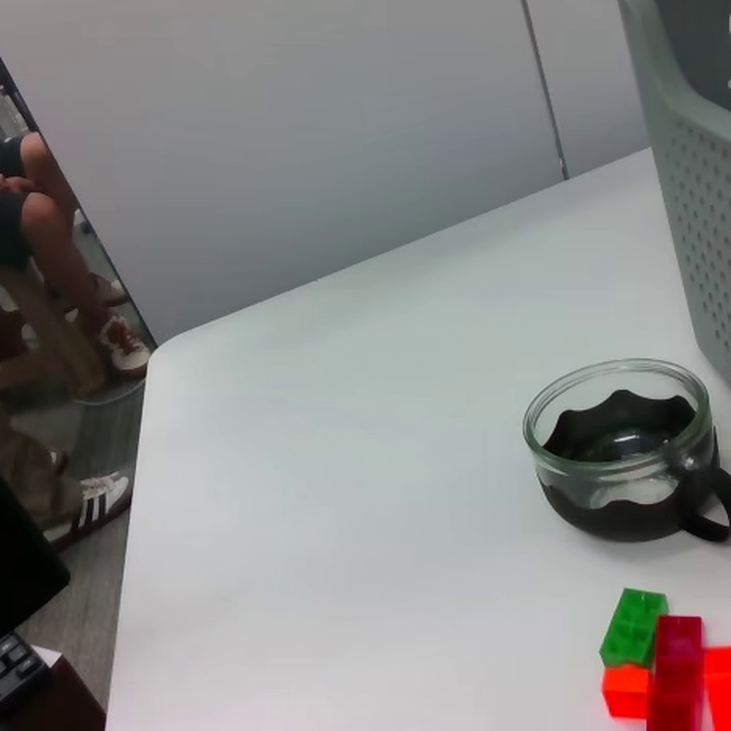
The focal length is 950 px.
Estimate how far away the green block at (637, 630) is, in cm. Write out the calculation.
Actual size ~ 1.6 cm
Opposite edges: (611, 622), (654, 636)
Size in pixels = sqrt((654 - 611)**2 + (636 - 622)**2) = 45 px
Depth = focal length * actual size / size in pixels = 950 * 1.6 / 45 = 33.8 cm
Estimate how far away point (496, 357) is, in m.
0.552
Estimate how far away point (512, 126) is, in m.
0.815
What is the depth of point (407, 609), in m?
0.411
